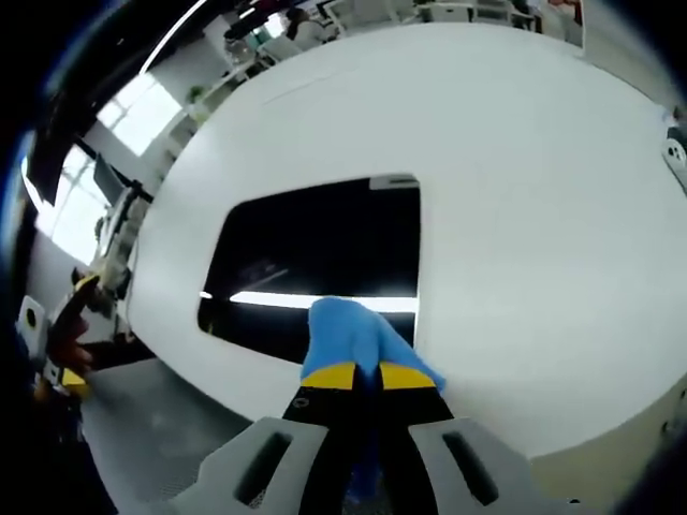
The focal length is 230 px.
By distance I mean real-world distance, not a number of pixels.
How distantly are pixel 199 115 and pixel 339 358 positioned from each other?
4.52 m

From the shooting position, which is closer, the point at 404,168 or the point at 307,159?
the point at 404,168

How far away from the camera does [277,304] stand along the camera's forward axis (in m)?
0.18

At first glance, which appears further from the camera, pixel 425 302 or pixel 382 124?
pixel 382 124

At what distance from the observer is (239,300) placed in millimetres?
192

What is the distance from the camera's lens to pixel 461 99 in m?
0.21

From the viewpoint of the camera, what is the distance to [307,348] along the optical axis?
15.2 cm

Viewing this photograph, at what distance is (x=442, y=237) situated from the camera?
155mm

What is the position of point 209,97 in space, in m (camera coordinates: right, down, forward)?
(-2.583, -2.942, 2.550)

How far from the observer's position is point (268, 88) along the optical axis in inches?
20.04

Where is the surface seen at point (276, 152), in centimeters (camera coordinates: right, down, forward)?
(-11.4, -15.8, 28.3)

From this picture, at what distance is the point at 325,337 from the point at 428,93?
1.030 ft

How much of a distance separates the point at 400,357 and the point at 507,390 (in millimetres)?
76

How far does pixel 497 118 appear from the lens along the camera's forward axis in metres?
0.18

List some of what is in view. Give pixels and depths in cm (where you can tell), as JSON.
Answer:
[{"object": "blue cleaning cloth", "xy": [349, 335], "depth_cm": 12.2}, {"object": "grey floor", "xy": [161, 418]}, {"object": "dark rectangular mirror", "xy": [311, 258]}]

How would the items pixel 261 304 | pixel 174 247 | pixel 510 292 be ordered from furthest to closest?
pixel 174 247 > pixel 261 304 > pixel 510 292

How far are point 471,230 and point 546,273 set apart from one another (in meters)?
0.07

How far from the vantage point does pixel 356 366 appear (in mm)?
105
